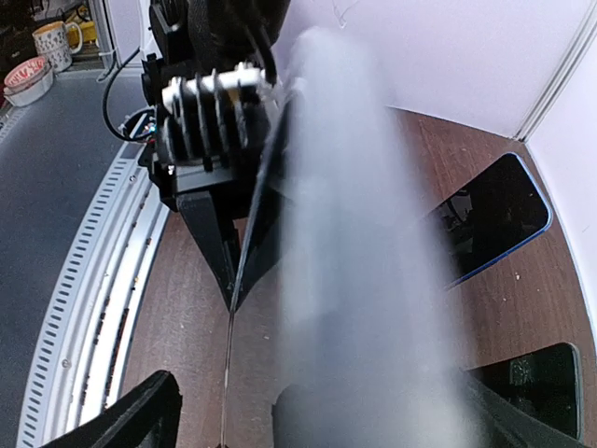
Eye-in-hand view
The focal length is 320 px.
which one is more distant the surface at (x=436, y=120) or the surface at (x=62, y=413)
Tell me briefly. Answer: The surface at (x=436, y=120) is more distant.
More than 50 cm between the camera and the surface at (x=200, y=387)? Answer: nope
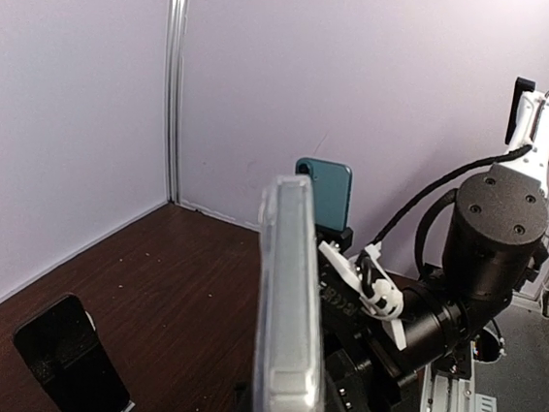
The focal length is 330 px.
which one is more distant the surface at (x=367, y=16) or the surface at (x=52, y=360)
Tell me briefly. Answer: The surface at (x=367, y=16) is more distant.
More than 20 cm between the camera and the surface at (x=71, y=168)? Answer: yep
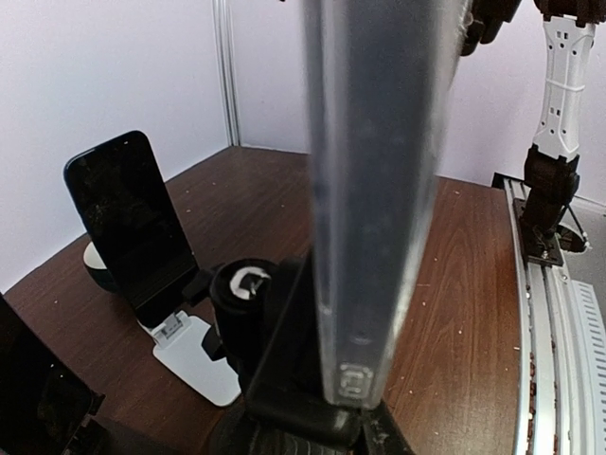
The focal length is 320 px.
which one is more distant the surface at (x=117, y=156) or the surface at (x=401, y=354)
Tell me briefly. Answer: The surface at (x=401, y=354) is more distant.
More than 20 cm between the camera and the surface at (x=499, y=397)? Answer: yep
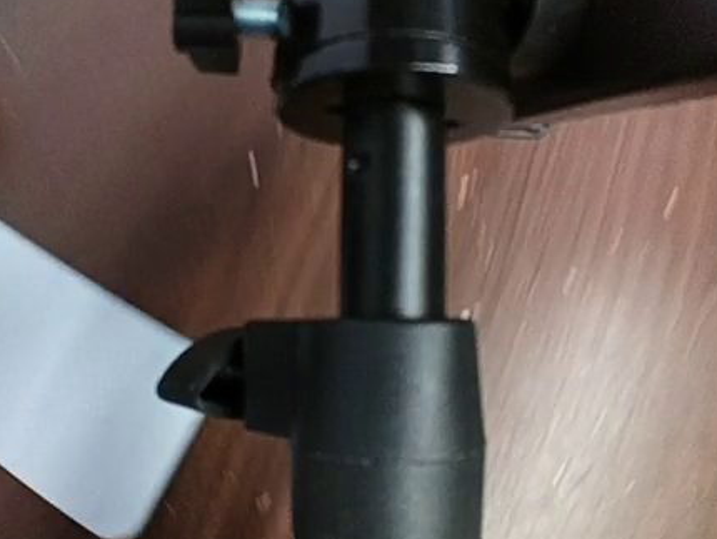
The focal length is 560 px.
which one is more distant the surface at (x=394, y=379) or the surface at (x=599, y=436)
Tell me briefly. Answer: The surface at (x=599, y=436) is more distant.
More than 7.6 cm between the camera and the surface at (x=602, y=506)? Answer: yep
